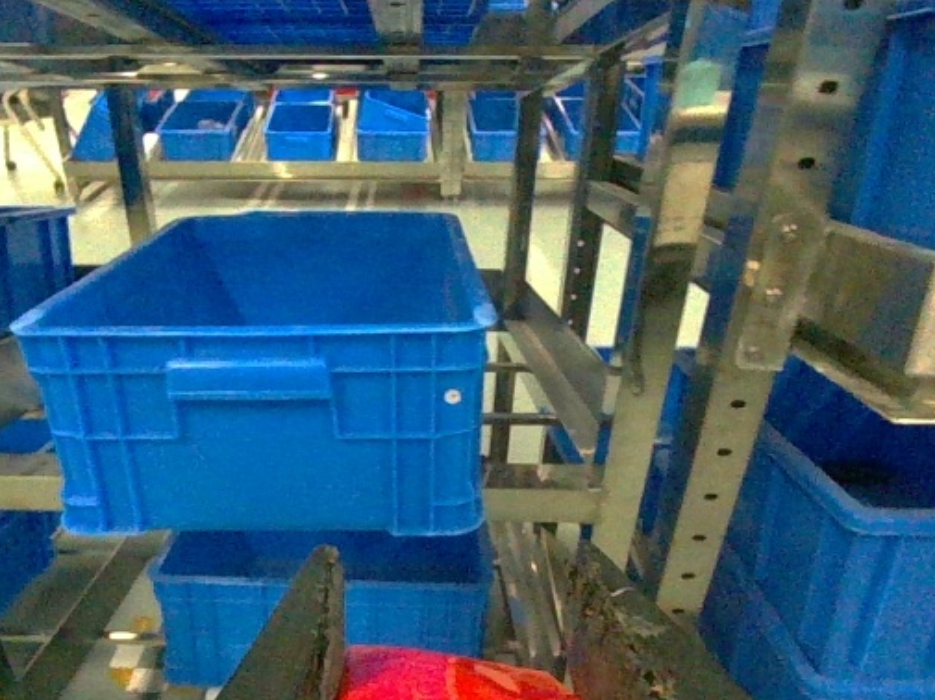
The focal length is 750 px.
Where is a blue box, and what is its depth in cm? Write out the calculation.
Position in the image: (263, 371)
Edges: (32, 371), (482, 373)
Apparent size = √((482 - 32)² + (373 - 371)²) = 450 px
Actual size ≈ 30.2 cm
Depth = focal length × actual size / apparent size = 750 × 30.2 / 450 = 50.3 cm
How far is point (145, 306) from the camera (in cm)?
70.8
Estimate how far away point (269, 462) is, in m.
0.53
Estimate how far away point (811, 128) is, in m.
0.51
